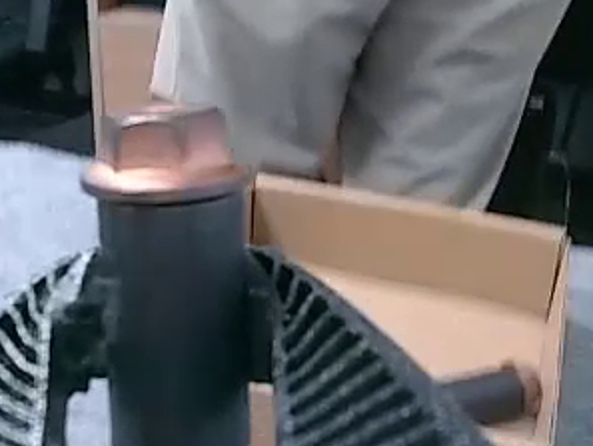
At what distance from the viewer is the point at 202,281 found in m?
0.12

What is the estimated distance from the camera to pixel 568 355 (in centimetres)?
40.8

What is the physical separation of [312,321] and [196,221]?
19 millimetres

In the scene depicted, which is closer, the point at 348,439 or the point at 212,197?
the point at 348,439

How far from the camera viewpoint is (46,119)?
1.97m

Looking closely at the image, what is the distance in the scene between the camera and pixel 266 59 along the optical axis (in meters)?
0.70

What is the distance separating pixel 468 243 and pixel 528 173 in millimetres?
1330

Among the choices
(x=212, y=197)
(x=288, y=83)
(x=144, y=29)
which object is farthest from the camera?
(x=144, y=29)

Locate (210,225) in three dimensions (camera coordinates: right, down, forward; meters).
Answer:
(-0.011, 0.000, 0.116)

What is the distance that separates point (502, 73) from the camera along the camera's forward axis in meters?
0.75

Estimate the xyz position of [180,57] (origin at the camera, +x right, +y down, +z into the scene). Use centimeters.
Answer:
(-9.5, -13.6, 73.1)

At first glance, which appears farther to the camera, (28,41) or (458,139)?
(28,41)

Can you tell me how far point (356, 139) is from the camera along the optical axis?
31.71 inches

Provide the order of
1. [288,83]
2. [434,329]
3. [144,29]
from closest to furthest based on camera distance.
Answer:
1. [434,329]
2. [288,83]
3. [144,29]

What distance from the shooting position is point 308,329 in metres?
0.11

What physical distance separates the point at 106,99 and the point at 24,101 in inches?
28.81

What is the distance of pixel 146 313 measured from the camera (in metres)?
0.12

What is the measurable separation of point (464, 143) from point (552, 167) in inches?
40.15

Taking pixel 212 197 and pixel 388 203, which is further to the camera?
pixel 388 203

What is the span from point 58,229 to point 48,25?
138.8 centimetres

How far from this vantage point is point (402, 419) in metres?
0.10

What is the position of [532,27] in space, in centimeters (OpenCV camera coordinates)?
(19.1, -15.9, 73.5)

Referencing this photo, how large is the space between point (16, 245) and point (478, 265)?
0.23 m
